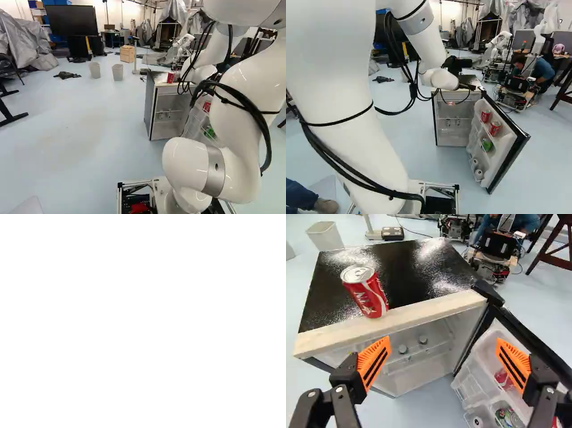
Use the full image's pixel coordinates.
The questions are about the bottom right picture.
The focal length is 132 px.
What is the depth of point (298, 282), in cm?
142.2
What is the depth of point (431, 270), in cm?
42.9
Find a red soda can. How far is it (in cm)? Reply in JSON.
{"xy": [366, 292], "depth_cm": 25.5}
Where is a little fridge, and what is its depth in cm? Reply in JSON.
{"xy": [395, 313], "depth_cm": 31.7}
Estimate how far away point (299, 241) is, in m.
1.979
